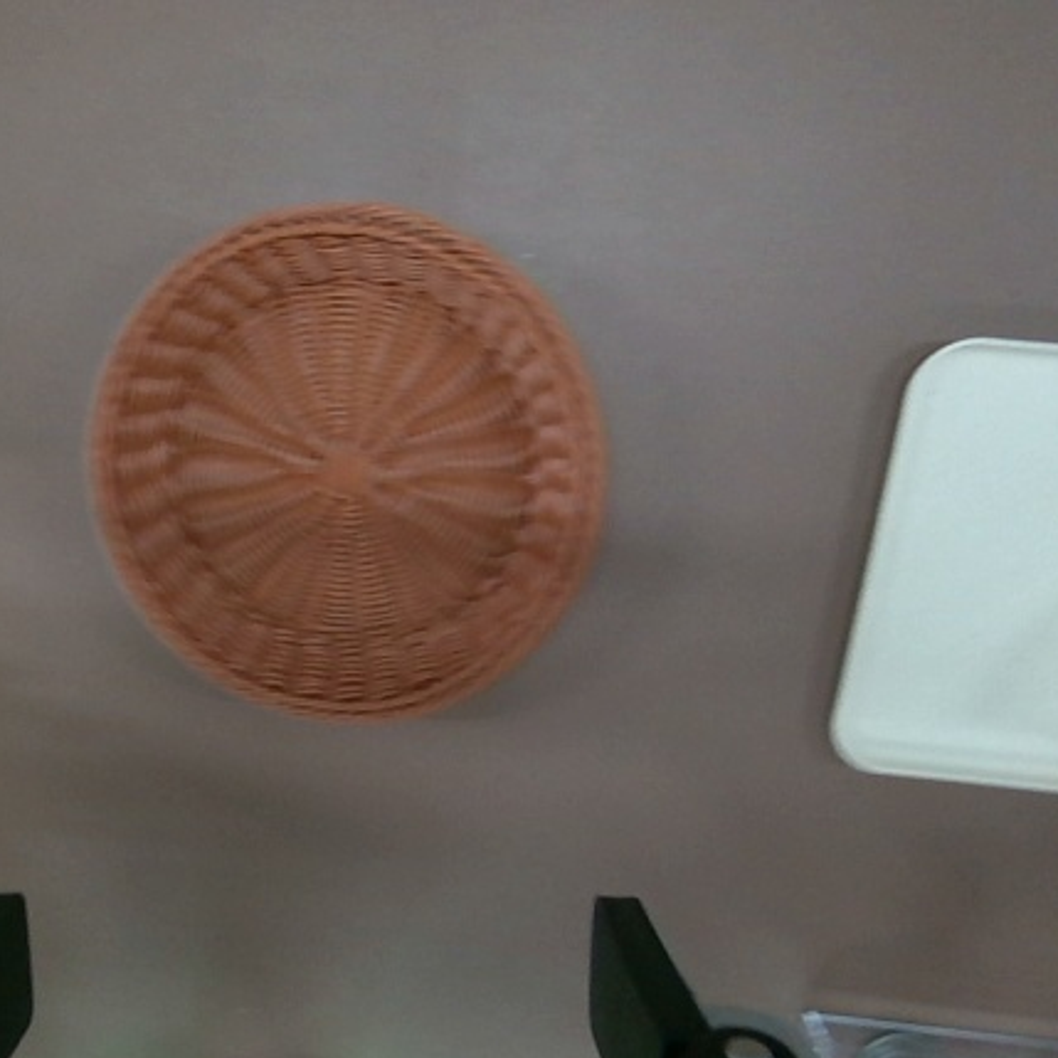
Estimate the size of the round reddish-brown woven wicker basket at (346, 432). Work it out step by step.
Real size ≈ 29.0 cm
Opposite edges: (90, 461), (602, 461)
Size in the image = 602 - 90 = 512 px
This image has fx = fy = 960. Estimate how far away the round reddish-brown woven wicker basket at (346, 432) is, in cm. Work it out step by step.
Depth = focal length * real size / size in the image = 960 * 29.0 / 512 = 54.4 cm
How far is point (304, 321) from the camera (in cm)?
55.8
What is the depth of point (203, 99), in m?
0.544
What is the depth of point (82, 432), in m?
0.605
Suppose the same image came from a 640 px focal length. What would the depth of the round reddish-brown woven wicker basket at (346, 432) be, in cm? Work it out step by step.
Depth = focal length * real size / size in the image = 640 * 29.0 / 512 = 36.2 cm
